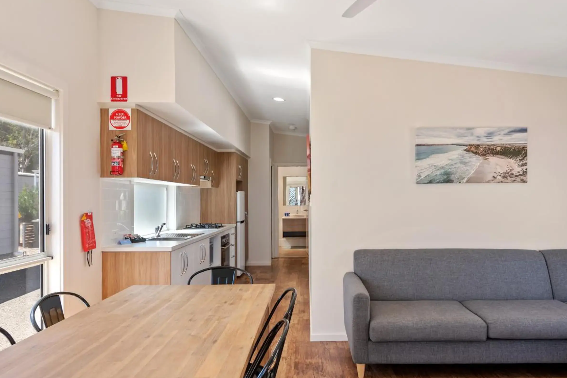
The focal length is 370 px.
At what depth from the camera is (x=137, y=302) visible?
2054 millimetres

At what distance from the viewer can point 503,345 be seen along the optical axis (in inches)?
97.4

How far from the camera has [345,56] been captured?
3424 millimetres

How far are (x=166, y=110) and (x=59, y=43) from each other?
0.95m

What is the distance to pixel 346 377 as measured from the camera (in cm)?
262

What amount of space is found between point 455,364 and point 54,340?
2641mm

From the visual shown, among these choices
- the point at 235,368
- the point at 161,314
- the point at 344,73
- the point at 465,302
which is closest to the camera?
the point at 235,368

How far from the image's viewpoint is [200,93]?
3907mm

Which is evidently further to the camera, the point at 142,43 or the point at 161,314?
the point at 142,43

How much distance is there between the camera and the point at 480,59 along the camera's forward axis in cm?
330

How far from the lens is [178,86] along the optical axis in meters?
3.26

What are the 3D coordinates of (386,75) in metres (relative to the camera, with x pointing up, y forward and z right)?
(1.06, 3.40, 0.96)

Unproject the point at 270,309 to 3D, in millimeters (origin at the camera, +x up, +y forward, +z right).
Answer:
(-1316, 3997, -136)

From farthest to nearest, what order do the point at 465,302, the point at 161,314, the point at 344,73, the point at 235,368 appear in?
the point at 344,73 → the point at 465,302 → the point at 161,314 → the point at 235,368

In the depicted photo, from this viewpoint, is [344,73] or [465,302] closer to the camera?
[465,302]

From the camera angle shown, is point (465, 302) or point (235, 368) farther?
point (465, 302)

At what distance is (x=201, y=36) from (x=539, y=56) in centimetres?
309

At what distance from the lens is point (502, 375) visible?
2.55 meters

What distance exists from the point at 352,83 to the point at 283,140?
4.79m

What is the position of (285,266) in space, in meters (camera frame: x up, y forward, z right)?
(-1.50, 7.13, 0.05)

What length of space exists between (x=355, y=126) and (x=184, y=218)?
3.18 metres

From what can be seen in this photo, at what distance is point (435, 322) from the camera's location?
2473mm

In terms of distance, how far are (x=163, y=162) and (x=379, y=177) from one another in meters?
2.18
